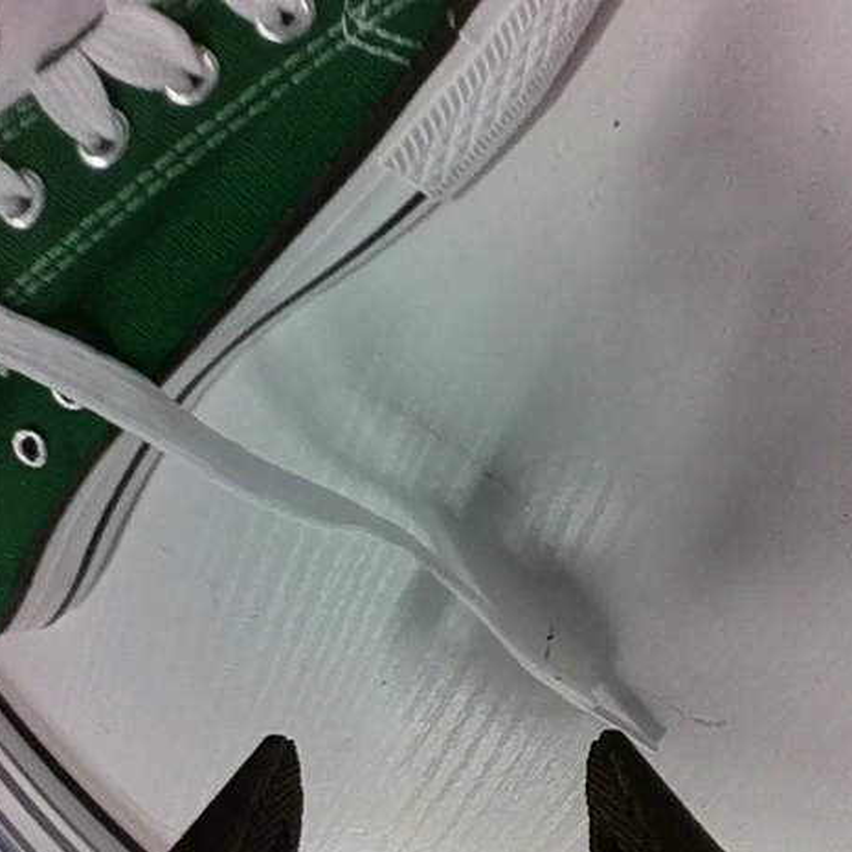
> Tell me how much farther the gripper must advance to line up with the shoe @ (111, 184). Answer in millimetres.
31 mm
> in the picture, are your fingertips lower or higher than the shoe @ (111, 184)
Lower
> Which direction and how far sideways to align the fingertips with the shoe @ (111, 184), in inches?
Left by 2.1 in
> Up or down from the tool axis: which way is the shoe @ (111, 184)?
Up
